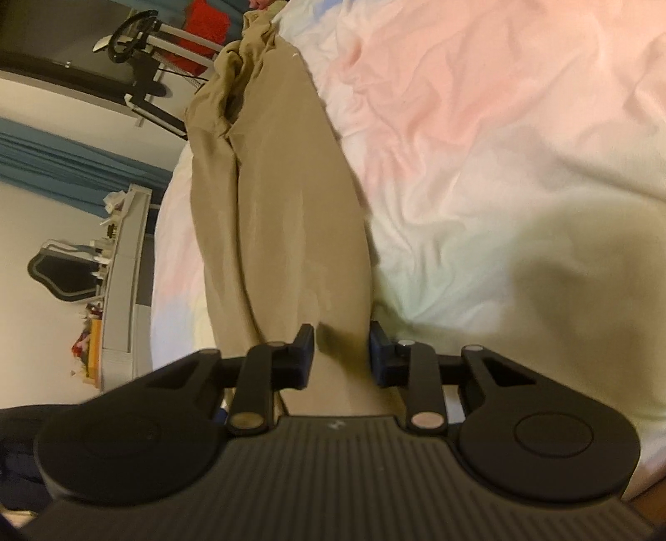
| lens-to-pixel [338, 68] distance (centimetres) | 26.4 |
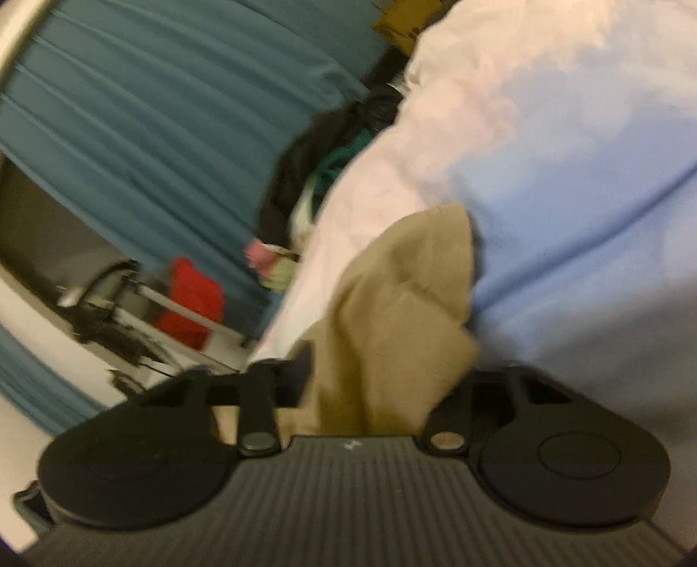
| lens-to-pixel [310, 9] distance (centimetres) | 108.6 |
